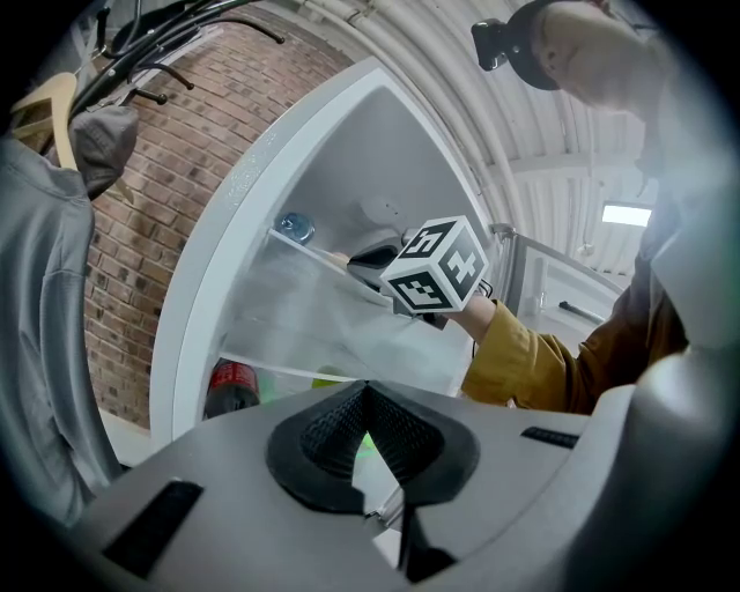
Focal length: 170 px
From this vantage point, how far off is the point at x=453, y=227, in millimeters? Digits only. 140
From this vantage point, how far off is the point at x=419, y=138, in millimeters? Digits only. 212
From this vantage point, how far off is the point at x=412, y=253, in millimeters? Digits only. 162
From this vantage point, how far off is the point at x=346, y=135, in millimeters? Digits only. 243
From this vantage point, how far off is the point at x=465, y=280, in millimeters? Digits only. 148
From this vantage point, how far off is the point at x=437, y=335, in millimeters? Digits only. 413
